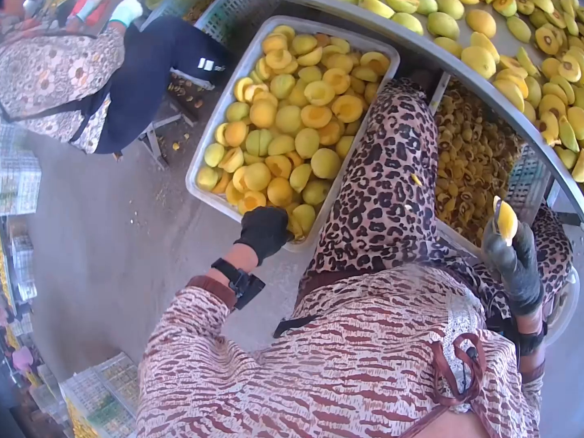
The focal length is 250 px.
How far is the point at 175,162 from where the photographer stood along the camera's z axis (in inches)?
36.06

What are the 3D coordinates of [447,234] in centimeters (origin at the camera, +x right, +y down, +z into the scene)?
(32.3, 3.3, 44.3)

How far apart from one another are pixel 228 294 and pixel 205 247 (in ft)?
1.760

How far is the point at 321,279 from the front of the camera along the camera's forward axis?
382 mm

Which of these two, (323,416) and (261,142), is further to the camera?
(261,142)

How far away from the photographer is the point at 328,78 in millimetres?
479

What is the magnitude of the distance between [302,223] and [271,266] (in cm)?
35.8

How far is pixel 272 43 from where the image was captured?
50.1cm

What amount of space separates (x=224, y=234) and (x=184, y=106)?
560 millimetres

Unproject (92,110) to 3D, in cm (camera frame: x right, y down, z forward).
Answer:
(-53.8, -29.3, 45.9)

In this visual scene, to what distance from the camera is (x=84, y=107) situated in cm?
43.5

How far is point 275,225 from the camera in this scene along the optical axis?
44.5 cm

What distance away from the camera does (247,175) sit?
0.543 meters

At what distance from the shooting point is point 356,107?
1.553 ft

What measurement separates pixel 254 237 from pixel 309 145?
22.0 cm

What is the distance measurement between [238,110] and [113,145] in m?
0.445

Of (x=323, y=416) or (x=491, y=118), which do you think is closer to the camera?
(x=323, y=416)

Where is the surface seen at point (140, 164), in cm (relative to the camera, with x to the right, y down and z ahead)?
(-69.1, -24.9, 96.2)

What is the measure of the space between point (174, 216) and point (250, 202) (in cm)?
51.4

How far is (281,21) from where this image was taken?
19.42 inches
